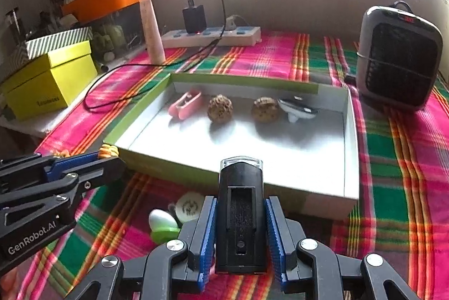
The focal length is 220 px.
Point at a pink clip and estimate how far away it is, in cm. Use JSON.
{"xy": [191, 100], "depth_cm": 26.5}
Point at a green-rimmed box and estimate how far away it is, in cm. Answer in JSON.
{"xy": [310, 161], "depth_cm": 20.4}
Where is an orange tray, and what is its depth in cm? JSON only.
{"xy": [106, 0], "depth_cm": 38.3}
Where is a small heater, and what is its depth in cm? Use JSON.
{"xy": [399, 52], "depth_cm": 19.6}
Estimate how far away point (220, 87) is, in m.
0.283
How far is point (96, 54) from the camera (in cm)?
50.6
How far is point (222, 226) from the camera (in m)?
0.103
